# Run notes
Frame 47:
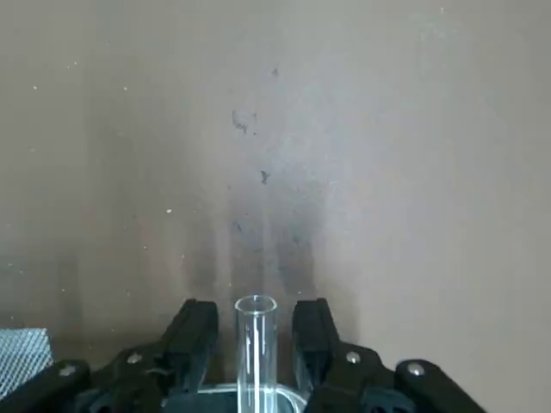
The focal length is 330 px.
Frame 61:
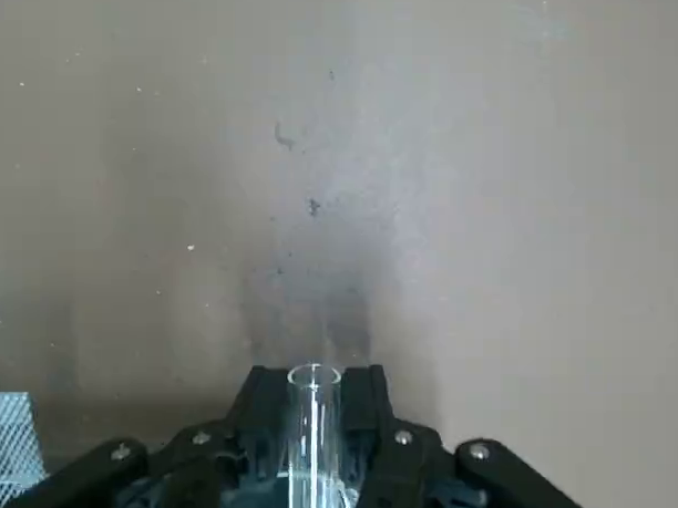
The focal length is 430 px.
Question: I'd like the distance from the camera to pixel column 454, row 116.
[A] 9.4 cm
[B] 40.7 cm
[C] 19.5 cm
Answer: C

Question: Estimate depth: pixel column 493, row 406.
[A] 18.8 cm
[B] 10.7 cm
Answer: A

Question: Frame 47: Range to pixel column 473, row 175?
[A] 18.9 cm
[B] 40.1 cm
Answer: A

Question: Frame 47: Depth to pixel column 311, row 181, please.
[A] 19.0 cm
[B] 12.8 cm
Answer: A

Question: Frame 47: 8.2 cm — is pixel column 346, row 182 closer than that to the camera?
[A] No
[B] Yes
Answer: A

